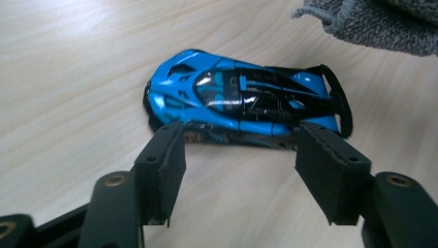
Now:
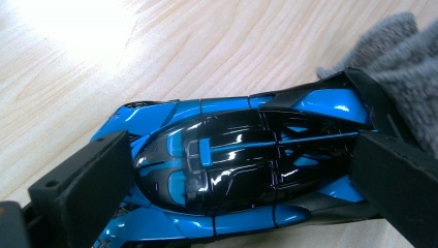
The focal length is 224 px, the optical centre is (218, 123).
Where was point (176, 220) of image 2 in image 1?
[218, 117]
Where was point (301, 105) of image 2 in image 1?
[294, 77]
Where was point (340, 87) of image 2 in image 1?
[315, 74]
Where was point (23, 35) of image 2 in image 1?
out of view
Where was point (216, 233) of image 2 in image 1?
[239, 129]
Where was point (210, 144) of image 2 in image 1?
[246, 79]
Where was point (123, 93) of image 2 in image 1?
[174, 46]
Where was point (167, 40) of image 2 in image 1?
[207, 21]
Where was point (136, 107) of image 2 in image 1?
[196, 52]
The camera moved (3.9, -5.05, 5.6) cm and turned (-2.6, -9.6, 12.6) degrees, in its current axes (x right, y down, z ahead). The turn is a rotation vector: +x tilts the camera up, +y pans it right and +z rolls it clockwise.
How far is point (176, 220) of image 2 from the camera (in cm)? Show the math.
Match in image 1: (218, 117)
Lens distortion: small
With the camera's turn undone = (218, 117) rotated by (2.6, 9.6, -12.6) degrees = (253, 103)
Parallax in y = 103 - 220 = -117 px
Pixels from centre = 103 - 123 = -20 px
Depth = (focal length * move down - pixels from centre * move ahead) / parallax = (224 * (-5.05) - (-20) * 5.6) / (-117) = (-1131.2 - (-112)) / (-117) = -1019.2 / (-117) = 8.7 cm
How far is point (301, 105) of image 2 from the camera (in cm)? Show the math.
Match in image 1: (294, 77)
Lens distortion: small
With the camera's turn undone = (294, 77) rotated by (2.6, 9.6, -12.6) degrees = (325, 41)
Parallax in y = 41 - 105 = -64 px
Pixels from centre = 41 - 123 = -82 px
Depth = (focal length * move down - pixels from centre * move ahead) / parallax = (224 * (-5.05) - (-82) * 5.6) / (-64) = (-1131.2 - (-459.2)) / (-64) = -672 / (-64) = 10.5 cm
